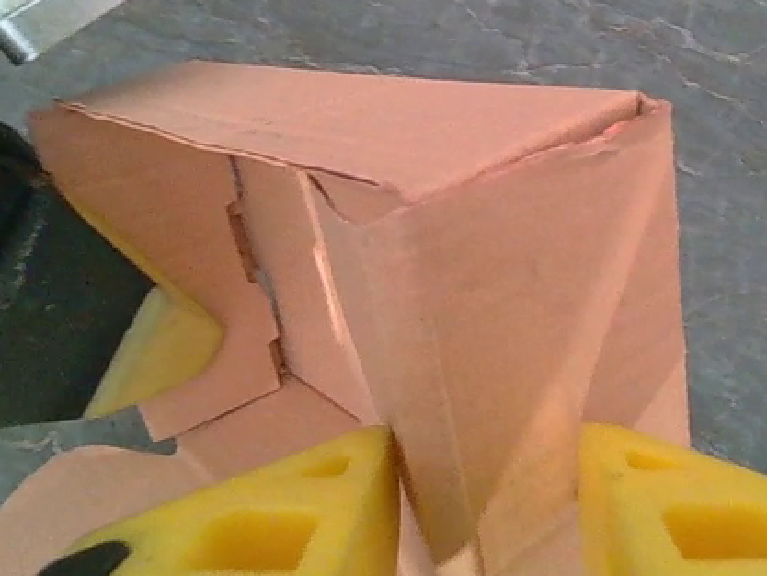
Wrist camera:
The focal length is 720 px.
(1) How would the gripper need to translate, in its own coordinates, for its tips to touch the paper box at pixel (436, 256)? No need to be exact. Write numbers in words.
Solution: Left one centimetre / up three centimetres / back zero centimetres.
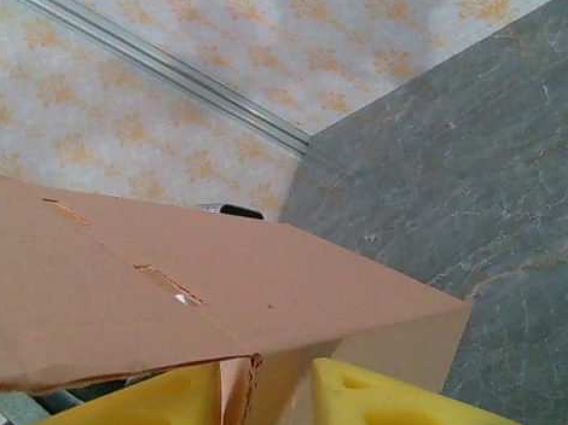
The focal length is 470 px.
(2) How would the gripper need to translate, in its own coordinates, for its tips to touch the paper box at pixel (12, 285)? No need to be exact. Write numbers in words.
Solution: Left four centimetres / up three centimetres / back one centimetre.
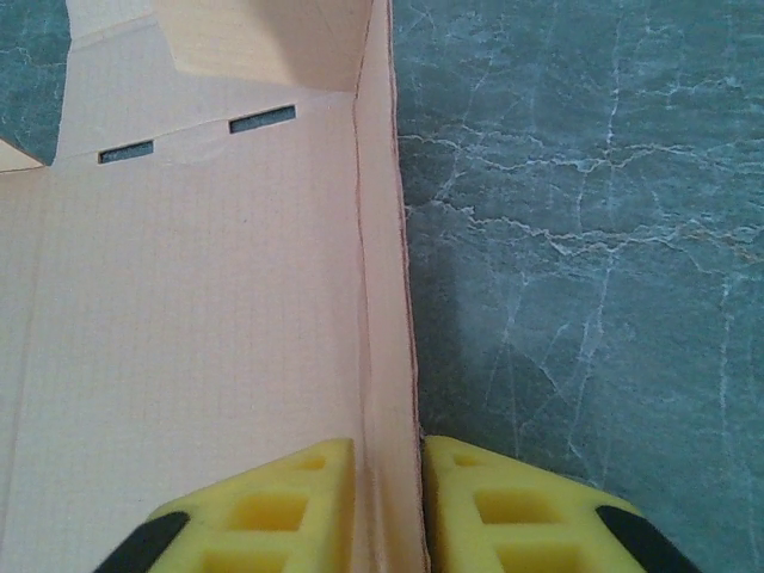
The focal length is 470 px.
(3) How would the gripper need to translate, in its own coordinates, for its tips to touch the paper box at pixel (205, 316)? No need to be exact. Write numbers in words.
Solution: Left five centimetres / up one centimetre / forward three centimetres.
